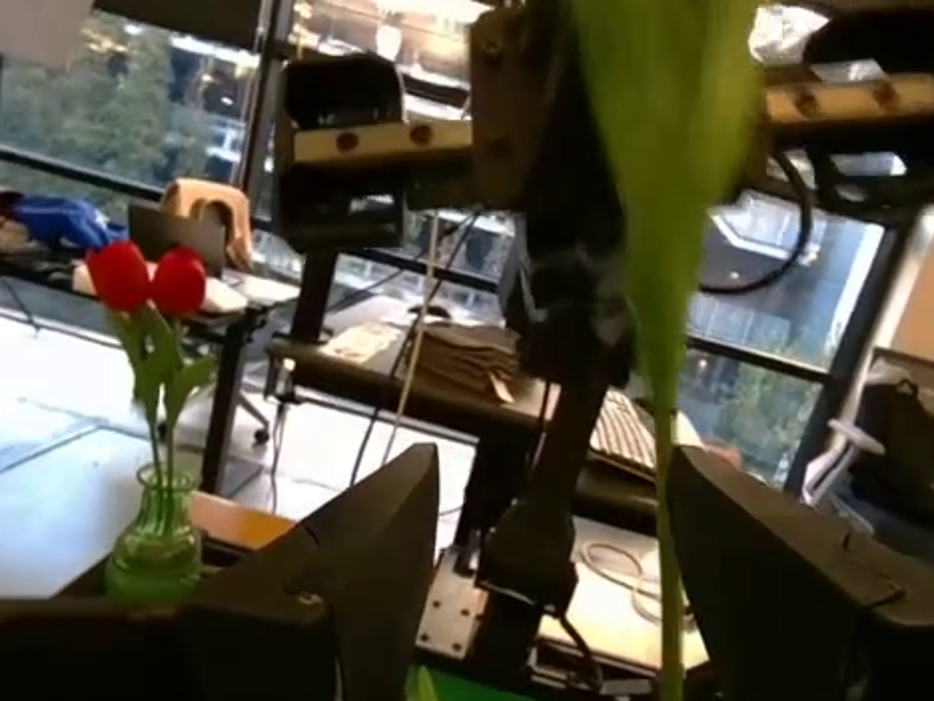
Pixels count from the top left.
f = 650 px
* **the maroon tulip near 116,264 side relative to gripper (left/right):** Left
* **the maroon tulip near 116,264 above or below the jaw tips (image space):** Above
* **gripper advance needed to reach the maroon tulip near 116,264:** 30.2 centimetres
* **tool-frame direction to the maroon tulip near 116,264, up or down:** Down
